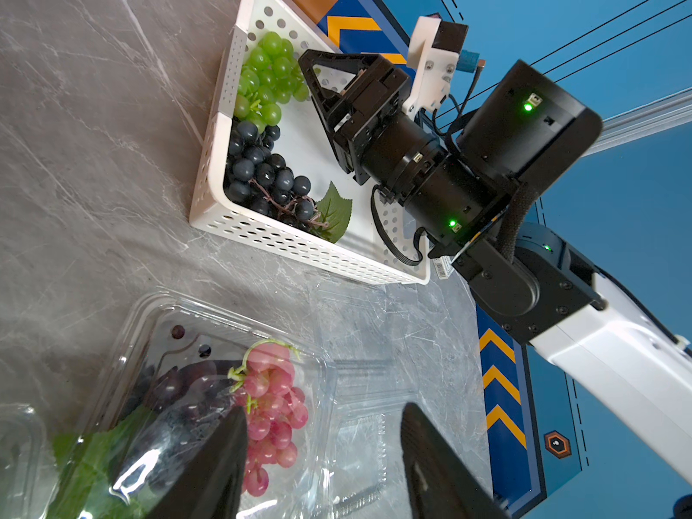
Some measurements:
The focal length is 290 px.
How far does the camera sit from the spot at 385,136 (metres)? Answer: Approx. 0.246 metres.
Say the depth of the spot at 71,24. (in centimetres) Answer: Approx. 20.7 centimetres.
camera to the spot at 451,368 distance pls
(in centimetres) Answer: Approx. 56.5 centimetres.
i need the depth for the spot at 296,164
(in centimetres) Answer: Approx. 35.4 centimetres.
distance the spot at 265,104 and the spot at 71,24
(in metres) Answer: Approx. 0.152 metres.
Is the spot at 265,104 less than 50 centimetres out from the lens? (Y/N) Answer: Y.
